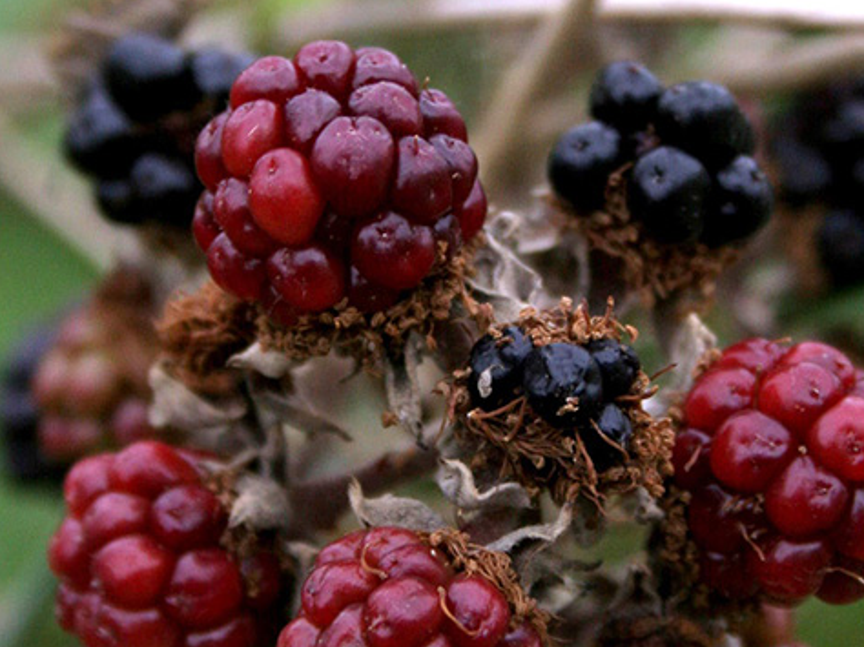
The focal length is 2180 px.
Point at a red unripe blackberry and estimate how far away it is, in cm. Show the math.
Location: (334, 183)
Edges: (192, 230), (465, 139)
Span in pixels = sqrt((465 - 192)^2 + (230 - 139)^2) = 288 px
Actual span: about 1.3 cm
Depth = focal length * actual span / span in pixels = 2180 * 1.3 / 288 = 9.8 cm
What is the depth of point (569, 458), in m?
0.102
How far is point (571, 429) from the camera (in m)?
0.101
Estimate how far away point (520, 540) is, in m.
0.103
